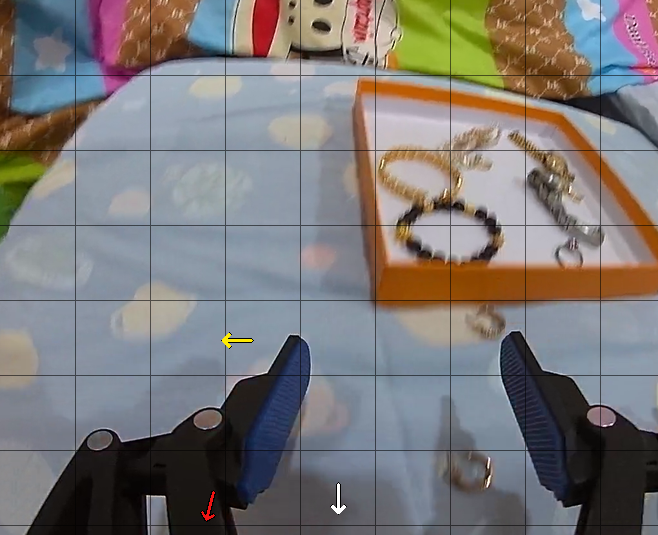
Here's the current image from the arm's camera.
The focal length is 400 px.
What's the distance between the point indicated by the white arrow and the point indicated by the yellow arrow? It comes to 9.0 cm.
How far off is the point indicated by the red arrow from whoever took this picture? It's about 5.5 cm away.
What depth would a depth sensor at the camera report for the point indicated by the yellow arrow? I'd say 17.8 cm.
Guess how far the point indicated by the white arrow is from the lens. Roughly 13.3 cm.
